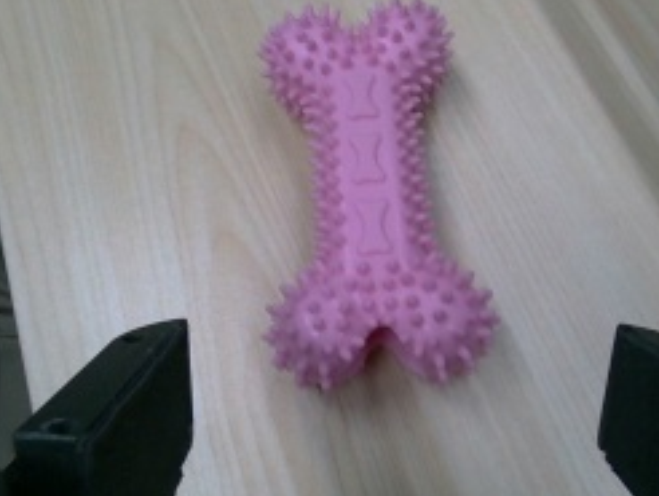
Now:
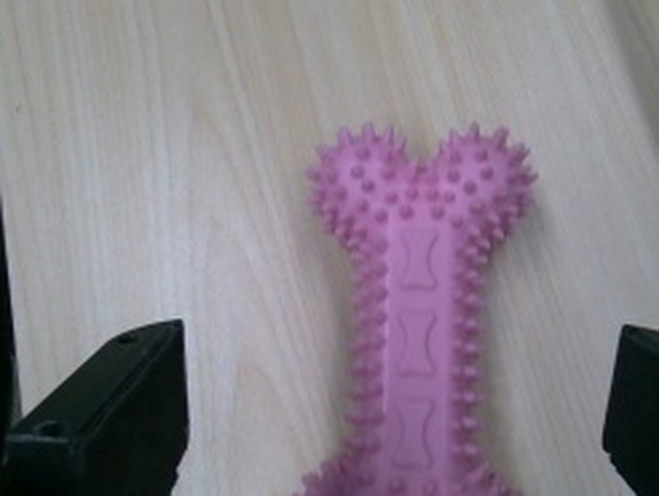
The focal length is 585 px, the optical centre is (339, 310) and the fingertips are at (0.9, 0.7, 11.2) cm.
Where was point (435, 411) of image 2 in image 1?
[389, 207]
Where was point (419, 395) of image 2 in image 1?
[374, 197]
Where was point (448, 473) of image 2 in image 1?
[407, 251]
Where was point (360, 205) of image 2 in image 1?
[306, 63]
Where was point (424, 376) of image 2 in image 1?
[377, 181]
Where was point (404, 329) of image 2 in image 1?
[355, 148]
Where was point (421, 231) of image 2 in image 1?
[361, 76]
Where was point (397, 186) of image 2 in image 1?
[336, 45]
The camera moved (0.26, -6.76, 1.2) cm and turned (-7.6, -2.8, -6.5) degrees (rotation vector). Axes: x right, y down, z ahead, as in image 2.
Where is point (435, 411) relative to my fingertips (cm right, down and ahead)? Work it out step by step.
Same point in image 1: (389, 207)
Lens distortion: small
With the camera's turn undone = (389, 207) rotated by (7.6, 2.8, 6.5) degrees = (436, 132)
Disparity in y = 132 - 411 = -279 px
Pixels from centre = 132 - 310 = -178 px
Depth = (focal length × move down - pixels from centre × move ahead) / disparity = (585 × (-6.76) - (-178) × 1.2) / (-279) = (-3954.6 - (-213.6)) / (-279) = -3741 / (-279) = 13.4 cm
Right of the camera = (x - centre x) × depth / focal length = (435 - 339) × 13.4 / 585 = 2.2 cm
Down from the camera = (y - centre y) × depth / focal length = (411 - 310) × 13.4 / 585 = 2.3 cm
From the fingertips = (right, down, depth) - fingertips = (2.2, 2.3, 13.4) - (0.9, 0.7, 11.2) = (1.3, 1.6, 2.2) cm
Would closing now pinch that exact spot? no
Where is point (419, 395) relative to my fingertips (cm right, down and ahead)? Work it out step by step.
Same point in image 1: (374, 197)
Lens distortion: small
With the camera's turn undone = (374, 197) rotated by (7.6, 2.8, 6.5) degrees = (422, 120)
Disparity in y = 120 - 395 = -275 px
Pixels from centre = 120 - 310 = -190 px
Depth = (focal length × move down - pixels from centre × move ahead) / disparity = (585 × (-6.76) - (-190) × 1.2) / (-275) = (-3954.6 - (-228)) / (-275) = -3726.6 / (-275) = 13.6 cm
Right of the camera = (x - centre x) × depth / focal length = (419 - 339) × 13.6 / 585 = 1.9 cm
Down from the camera = (y - centre y) × depth / focal length = (395 - 310) × 13.6 / 585 = 2.0 cm
From the fingertips = (right, down, depth) - fingertips = (1.9, 2.0, 13.6) - (0.9, 0.7, 11.2) = (1.0, 1.3, 2.4) cm
Would closing now pinch that exact spot? no
